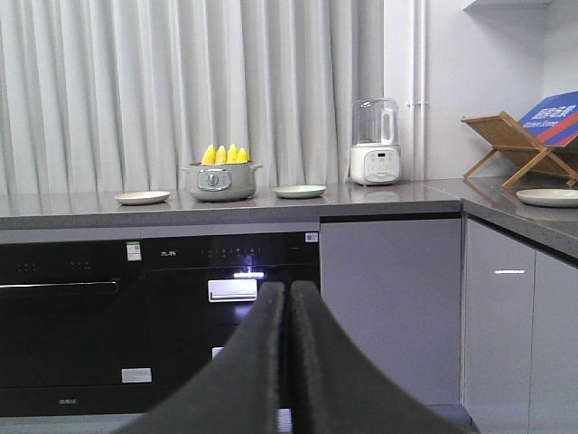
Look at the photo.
Of the spot at (352, 152) and the spot at (519, 346), the lower depth value goes to the spot at (519, 346).
The spot at (329, 96) lies at roughly 202 centimeters from the camera.
Of the spot at (437, 285) and the spot at (272, 132), the camera is farther from the spot at (272, 132).
In this image, the depth of the spot at (58, 133) is roughly 208 centimeters.
distance from the spot at (272, 132) to the spot at (58, 133) is roughly 98 centimeters
